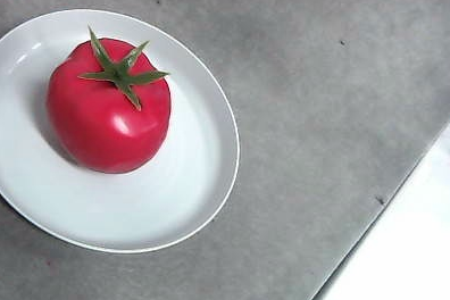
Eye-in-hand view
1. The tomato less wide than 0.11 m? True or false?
True
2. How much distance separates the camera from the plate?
Approximately 0.357 m
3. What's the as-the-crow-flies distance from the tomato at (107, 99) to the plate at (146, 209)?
Approximately 0.083 m
